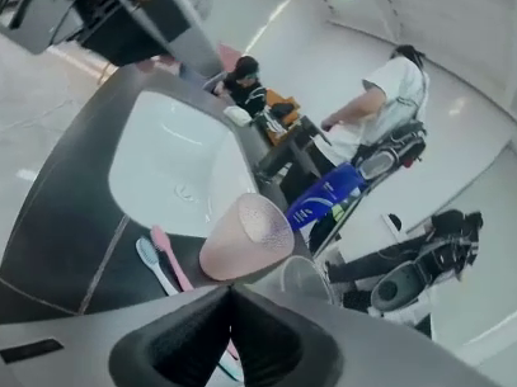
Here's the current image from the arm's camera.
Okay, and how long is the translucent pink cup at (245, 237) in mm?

About 113 millimeters.

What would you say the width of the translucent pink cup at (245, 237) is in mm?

About 68 millimeters.

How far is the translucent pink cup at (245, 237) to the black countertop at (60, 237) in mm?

About 182 millimeters.

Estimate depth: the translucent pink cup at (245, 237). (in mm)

About 174 millimeters.

